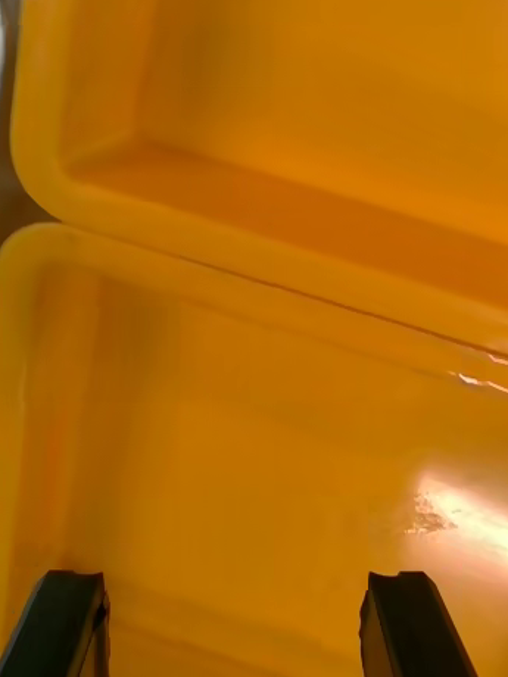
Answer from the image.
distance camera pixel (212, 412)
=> 29.9 cm
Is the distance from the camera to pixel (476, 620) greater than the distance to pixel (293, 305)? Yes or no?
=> yes
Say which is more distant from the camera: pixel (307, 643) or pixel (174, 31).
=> pixel (307, 643)
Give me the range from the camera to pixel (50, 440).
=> 28.3 cm
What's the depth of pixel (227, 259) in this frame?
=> 19.1 cm
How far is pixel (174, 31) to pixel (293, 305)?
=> 12.1 cm
